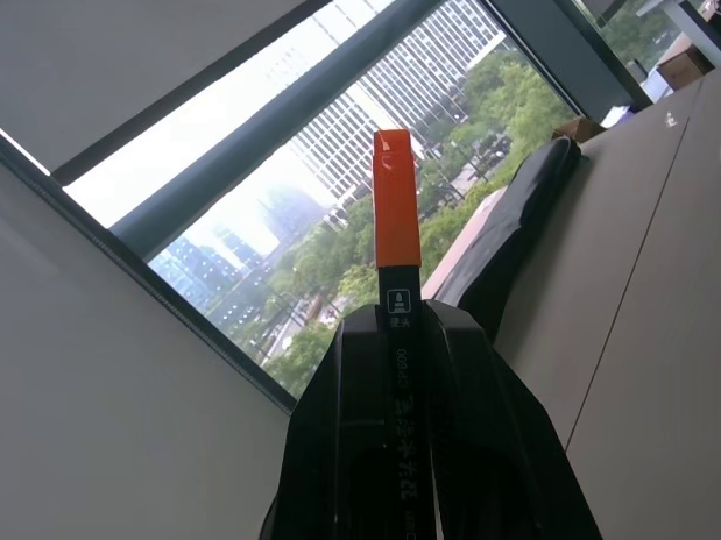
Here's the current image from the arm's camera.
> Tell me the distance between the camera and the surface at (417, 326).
8.7 centimeters.
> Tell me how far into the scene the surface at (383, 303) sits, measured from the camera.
8.9 centimeters.
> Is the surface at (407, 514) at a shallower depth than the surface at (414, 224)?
Yes.
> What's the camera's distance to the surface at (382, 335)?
7.8 centimeters.
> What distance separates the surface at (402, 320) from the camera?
8.8 centimeters.
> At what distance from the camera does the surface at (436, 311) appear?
8.8 centimeters.
